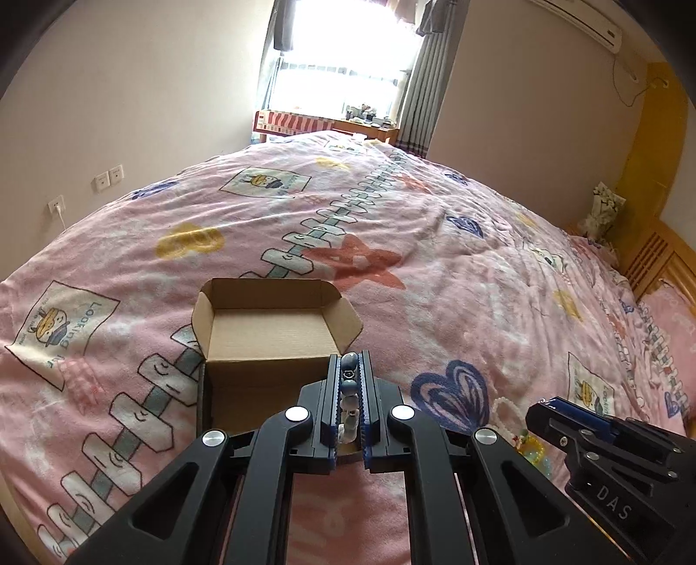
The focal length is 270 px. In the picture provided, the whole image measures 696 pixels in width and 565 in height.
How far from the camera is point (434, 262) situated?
1.692 ft

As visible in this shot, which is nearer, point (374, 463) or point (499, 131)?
point (374, 463)

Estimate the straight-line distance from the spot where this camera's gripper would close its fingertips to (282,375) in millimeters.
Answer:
147

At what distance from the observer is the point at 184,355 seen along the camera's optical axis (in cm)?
25.3

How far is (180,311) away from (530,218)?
1343 mm

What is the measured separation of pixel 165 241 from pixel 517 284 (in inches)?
28.35

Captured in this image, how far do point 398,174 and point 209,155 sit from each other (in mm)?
1415

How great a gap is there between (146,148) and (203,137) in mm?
462

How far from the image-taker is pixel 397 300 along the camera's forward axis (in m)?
0.395

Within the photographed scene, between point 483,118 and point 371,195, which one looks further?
point 483,118

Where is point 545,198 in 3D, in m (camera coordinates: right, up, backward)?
(1.429, 0.724, -1.430)

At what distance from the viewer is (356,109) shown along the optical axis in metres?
1.808

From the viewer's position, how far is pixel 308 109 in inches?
88.39

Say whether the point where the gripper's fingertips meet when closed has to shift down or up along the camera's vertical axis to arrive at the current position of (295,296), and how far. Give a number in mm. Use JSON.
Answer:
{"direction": "up", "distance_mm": 39}

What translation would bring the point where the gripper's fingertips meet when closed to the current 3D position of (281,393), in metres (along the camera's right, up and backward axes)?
(-0.067, -0.063, -0.131)

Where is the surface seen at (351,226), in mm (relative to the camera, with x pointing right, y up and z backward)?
(10, 145, -520)

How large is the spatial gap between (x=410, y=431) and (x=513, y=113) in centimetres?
207.1

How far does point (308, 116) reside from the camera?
1722 millimetres

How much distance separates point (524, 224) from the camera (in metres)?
0.897

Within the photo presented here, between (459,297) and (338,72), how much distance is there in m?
2.743

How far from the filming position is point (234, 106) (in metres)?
1.439

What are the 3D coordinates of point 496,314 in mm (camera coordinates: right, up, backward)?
(277, -28, -437)

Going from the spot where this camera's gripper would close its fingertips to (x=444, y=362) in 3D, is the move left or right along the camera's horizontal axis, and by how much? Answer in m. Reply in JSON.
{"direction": "right", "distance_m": 0.131}

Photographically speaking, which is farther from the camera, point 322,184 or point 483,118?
point 483,118

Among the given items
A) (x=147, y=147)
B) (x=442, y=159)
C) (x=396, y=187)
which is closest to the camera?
(x=396, y=187)

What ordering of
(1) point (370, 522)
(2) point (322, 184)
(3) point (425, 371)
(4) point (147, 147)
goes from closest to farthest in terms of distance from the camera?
(1) point (370, 522) < (3) point (425, 371) < (2) point (322, 184) < (4) point (147, 147)

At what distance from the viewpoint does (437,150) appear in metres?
1.633
